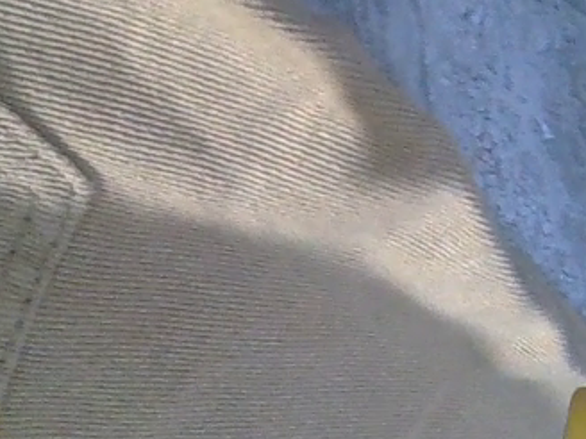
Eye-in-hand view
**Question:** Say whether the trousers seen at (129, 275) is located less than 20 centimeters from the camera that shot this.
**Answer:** yes

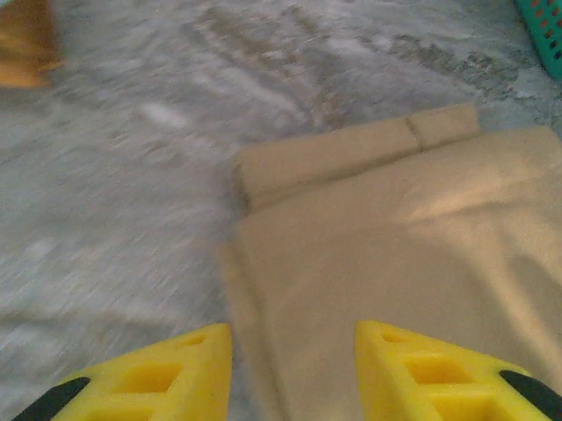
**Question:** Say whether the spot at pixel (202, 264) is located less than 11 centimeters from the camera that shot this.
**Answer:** no

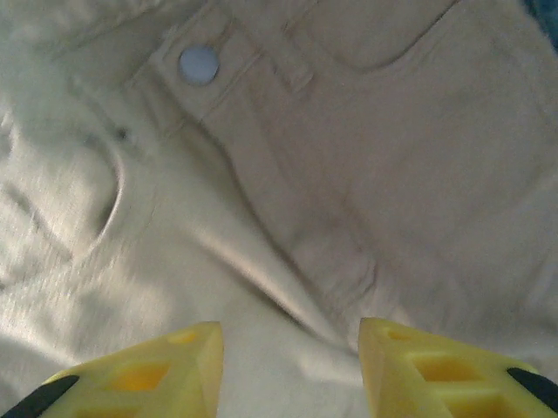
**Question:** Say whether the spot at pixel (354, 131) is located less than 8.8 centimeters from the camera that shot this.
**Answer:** no

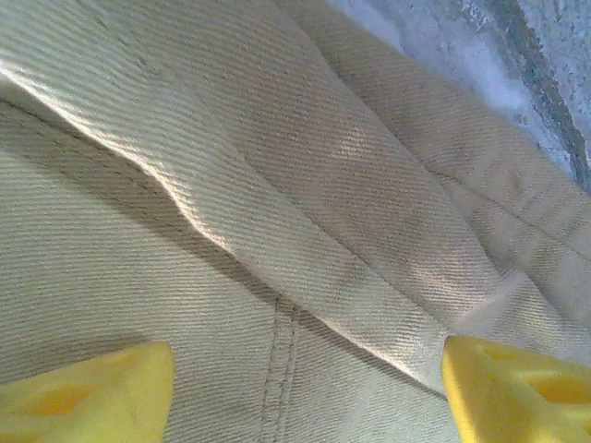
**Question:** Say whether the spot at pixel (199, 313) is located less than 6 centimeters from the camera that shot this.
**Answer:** no

